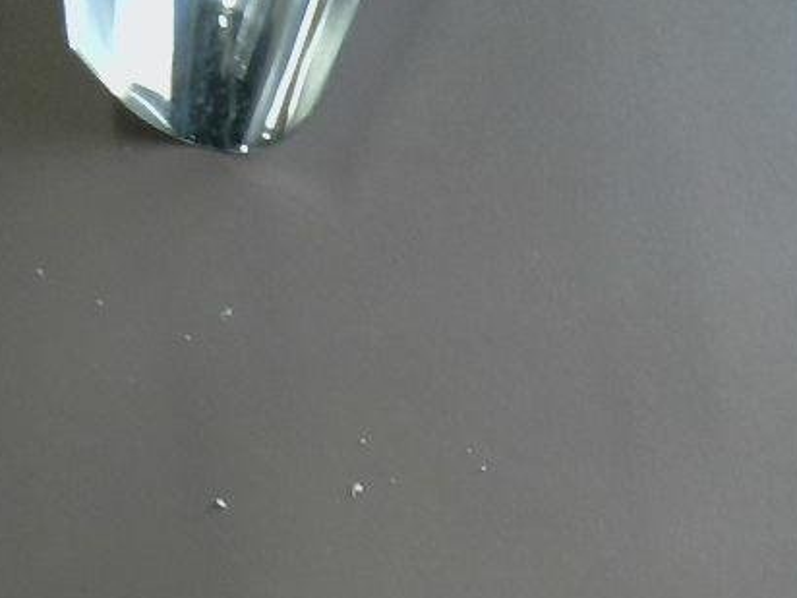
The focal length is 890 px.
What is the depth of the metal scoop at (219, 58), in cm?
23.7
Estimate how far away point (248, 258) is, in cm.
26.4
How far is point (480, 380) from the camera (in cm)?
27.0
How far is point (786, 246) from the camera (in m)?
0.277
